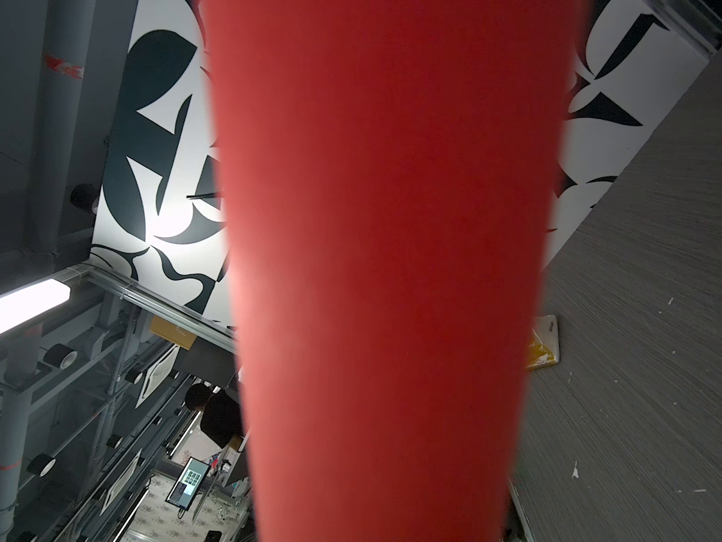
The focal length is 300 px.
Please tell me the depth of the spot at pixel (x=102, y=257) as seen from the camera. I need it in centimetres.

75.3

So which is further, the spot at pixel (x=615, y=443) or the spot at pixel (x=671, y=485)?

spot at pixel (x=615, y=443)

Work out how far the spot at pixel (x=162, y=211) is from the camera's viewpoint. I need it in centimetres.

70.2

